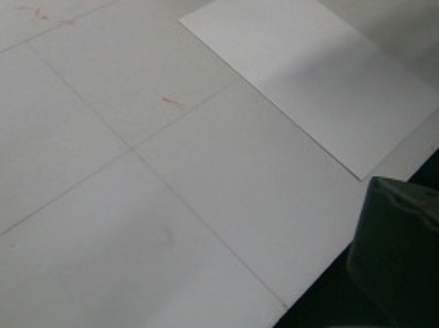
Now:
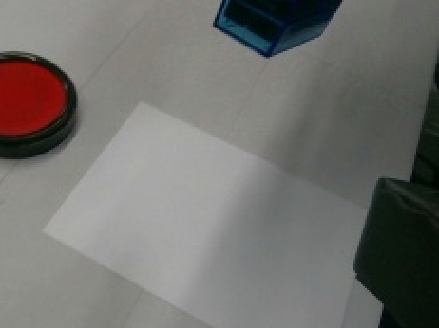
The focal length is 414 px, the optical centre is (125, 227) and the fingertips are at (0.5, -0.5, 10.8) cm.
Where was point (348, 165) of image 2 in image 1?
[434, 63]
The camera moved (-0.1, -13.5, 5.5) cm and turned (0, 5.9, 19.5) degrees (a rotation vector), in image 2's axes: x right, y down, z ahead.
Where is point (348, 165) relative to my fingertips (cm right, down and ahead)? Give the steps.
Same point in image 1: (434, 63)
Lens distortion: small
Corrected for the turn = (434, 63) rotated by (0, -5.9, -19.5) degrees = (307, -9)
Disparity in y = -9 - 165 = -174 px
Pixels from centre = -9 - 227 = -236 px
Depth = (focal length × move down - pixels from centre × move ahead) / disparity = (414 × (-13.5) - (-236) × 5.5) / (-174) = (-5589 - (-1298)) / (-174) = -4291 / (-174) = 24.7 cm
Right of the camera = (x - centre x) × depth / focal length = (348 - 125) × 24.7 / 414 = 13.3 cm
Down from the camera = (y - centre y) × depth / focal length = (165 - 227) × 24.7 / 414 = -3.7 cm
From the fingertips = (right, down, depth) - fingertips = (13.3, -3.7, 24.7) - (0.5, -0.5, 10.8) = (12.8, -3.2, 13.9) cm
Between the fingers? no
